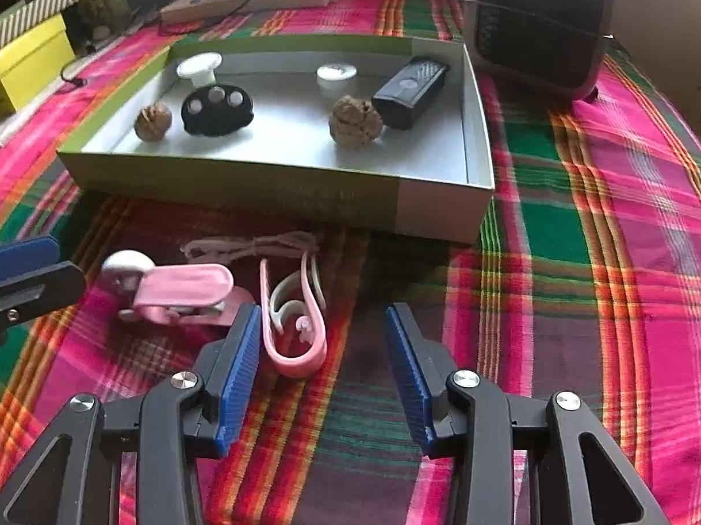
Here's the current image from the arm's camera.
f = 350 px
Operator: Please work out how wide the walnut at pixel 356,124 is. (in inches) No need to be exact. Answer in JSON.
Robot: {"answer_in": 1}
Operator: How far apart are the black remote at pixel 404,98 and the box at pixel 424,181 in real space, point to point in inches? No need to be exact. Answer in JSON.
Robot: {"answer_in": 3}
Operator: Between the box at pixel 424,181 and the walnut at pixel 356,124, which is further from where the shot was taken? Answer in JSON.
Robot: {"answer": "walnut"}
